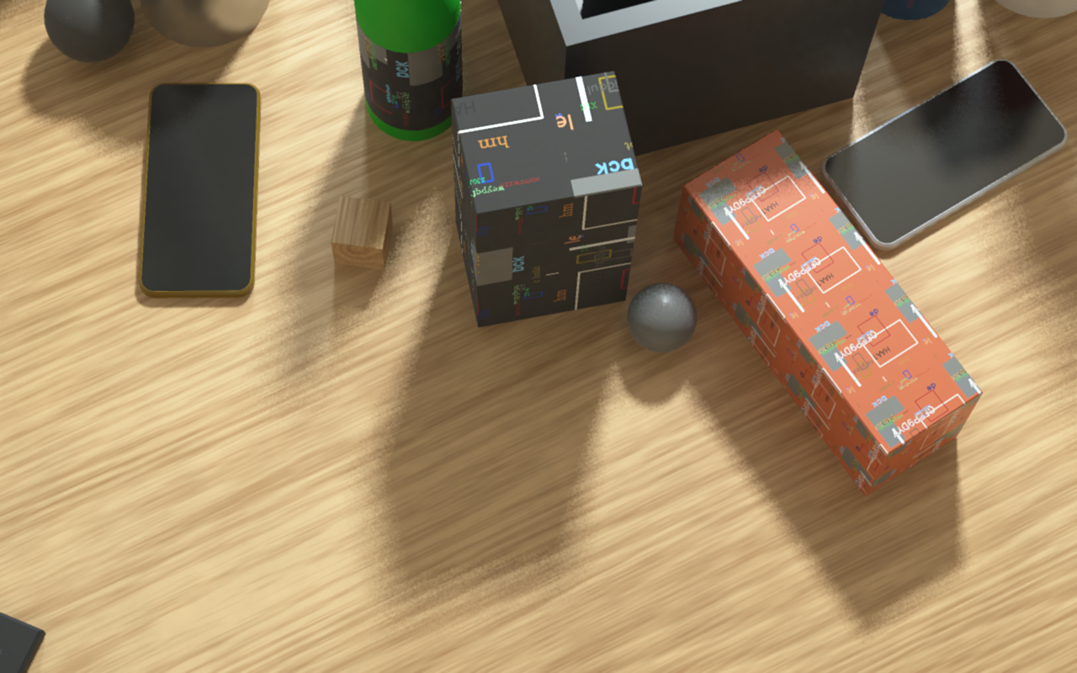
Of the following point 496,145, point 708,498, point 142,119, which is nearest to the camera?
point 496,145

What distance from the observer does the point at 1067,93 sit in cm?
143.9

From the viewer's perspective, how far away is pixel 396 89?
135.4 cm

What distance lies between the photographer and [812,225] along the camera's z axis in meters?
1.314

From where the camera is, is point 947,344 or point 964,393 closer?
point 964,393

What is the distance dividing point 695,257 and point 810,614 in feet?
0.761

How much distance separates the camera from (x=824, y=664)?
4.256 ft

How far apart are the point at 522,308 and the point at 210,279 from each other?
194 mm

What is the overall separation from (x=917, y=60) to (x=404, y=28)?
14.22 inches

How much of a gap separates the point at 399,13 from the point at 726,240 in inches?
9.16

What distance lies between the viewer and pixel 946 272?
139.1 cm

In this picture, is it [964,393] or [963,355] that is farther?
[963,355]

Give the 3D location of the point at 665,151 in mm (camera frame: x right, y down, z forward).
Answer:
(81, -118, 1418)

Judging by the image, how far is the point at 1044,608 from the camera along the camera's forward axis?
1312 millimetres

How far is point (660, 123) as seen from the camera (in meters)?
1.383

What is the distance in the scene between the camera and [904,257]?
4.574 feet

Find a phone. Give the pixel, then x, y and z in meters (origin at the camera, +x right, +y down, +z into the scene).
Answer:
(200, 190), at (-0.212, -0.092, 1.393)

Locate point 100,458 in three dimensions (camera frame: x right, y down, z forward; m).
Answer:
(-0.263, 0.074, 1.335)
